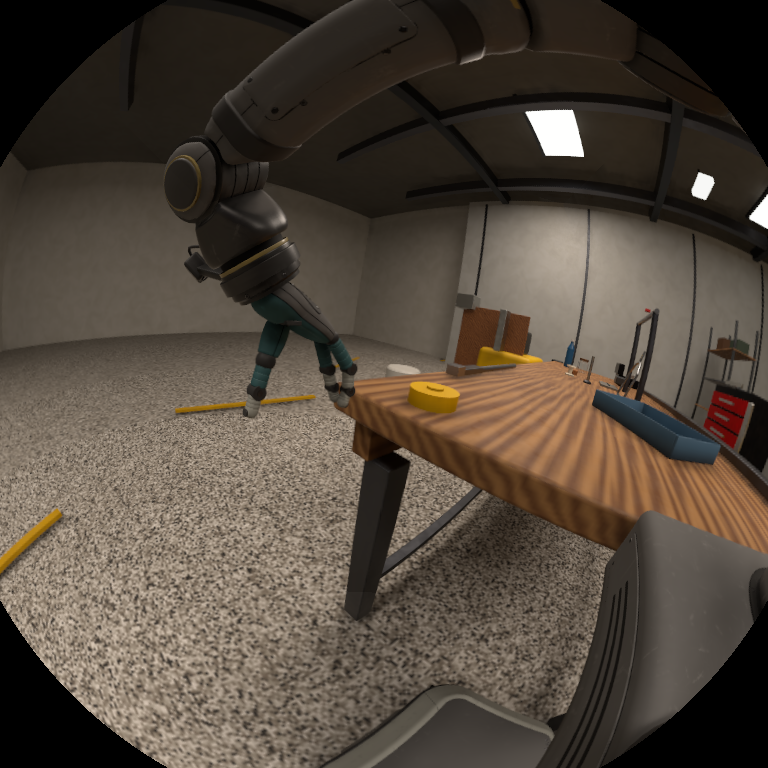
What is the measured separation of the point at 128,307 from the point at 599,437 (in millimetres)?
8003

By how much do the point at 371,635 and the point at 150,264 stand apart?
7848 mm

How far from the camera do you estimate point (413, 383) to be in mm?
424

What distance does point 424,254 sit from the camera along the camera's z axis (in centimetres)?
737.7

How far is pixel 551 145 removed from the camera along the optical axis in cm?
241.0

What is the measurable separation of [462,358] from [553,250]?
3.783 m

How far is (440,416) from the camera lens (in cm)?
36.8

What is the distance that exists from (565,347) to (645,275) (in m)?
2.414

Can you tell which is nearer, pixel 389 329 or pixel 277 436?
pixel 277 436

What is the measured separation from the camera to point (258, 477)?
4.395ft

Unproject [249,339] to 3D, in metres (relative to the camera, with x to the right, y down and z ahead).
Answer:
(-3.223, -1.066, 5.750)

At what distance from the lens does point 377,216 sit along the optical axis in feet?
27.591

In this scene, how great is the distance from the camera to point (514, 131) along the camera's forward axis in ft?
8.423

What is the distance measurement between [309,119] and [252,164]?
0.060 metres

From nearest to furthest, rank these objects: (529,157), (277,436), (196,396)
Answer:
(277,436) < (196,396) < (529,157)

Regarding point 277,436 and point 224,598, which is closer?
point 224,598

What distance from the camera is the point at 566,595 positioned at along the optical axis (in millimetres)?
717

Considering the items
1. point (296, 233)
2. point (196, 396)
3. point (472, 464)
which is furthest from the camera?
point (296, 233)

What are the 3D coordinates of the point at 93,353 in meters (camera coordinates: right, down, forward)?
(-5.232, -0.549, 2.680)

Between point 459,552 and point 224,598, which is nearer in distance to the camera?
point 224,598

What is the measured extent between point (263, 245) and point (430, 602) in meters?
1.142

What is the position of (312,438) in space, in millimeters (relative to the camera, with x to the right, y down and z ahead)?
(-535, 408, 1912)

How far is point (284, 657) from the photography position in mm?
460
